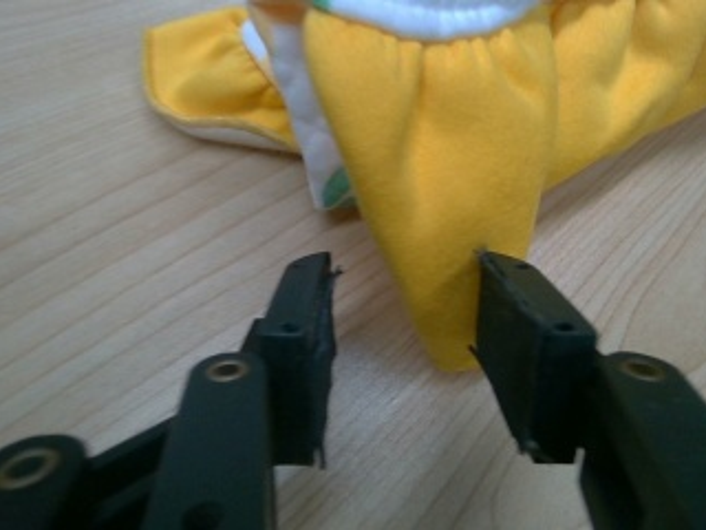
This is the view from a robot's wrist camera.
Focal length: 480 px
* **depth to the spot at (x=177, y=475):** 5.1 cm
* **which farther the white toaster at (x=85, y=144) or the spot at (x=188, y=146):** White toaster not found
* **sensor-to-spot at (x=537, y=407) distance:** 7.2 cm
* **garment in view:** YES
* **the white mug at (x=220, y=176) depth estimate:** Not found
